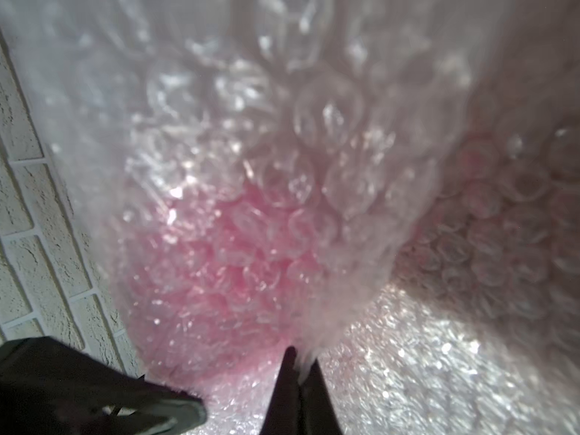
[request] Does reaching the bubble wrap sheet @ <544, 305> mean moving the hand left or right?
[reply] Right
